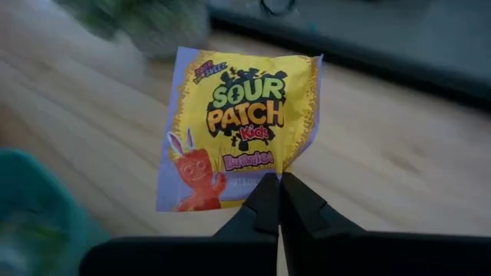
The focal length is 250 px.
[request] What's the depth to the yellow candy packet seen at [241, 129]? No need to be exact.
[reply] About 105 mm
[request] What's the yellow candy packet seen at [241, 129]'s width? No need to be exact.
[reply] About 65 mm
